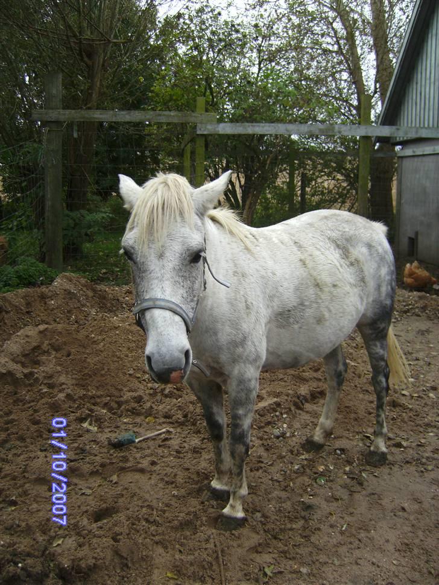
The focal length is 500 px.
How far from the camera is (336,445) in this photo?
373 cm

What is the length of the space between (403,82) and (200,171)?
6191mm

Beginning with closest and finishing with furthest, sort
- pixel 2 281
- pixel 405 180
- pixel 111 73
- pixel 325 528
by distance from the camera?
pixel 325 528 → pixel 2 281 → pixel 111 73 → pixel 405 180

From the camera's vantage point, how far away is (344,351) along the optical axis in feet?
17.2

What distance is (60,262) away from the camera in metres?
6.66

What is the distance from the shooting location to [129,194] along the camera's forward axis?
2.41 metres

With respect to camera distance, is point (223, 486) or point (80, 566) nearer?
point (80, 566)

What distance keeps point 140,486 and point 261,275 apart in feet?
4.92

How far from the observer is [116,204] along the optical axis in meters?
9.88

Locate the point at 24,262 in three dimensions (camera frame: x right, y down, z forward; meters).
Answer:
(-2.53, -0.39, 6.48)

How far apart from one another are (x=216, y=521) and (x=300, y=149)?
789 centimetres

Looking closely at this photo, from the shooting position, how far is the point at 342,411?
419 cm

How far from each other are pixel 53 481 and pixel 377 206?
8830mm

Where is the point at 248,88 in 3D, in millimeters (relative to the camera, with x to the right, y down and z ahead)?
(537, -3748, 9156)

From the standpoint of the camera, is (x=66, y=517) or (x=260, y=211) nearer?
(x=66, y=517)

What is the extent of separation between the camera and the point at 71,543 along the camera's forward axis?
252cm

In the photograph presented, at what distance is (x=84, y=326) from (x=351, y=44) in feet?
31.3

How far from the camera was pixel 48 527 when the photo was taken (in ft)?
8.63

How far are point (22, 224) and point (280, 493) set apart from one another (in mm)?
5553

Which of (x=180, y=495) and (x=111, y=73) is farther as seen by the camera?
(x=111, y=73)

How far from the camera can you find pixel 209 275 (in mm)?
2566

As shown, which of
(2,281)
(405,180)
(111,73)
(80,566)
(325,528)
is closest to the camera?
(80,566)

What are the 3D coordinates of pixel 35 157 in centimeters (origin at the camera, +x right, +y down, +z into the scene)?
(-252, -185, 683)
